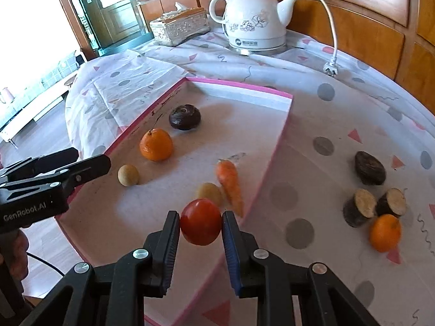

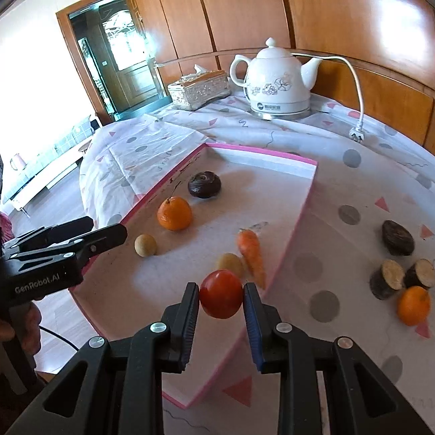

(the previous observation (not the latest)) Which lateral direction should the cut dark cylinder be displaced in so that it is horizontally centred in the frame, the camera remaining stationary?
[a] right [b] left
b
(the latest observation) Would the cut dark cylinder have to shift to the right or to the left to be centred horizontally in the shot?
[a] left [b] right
a
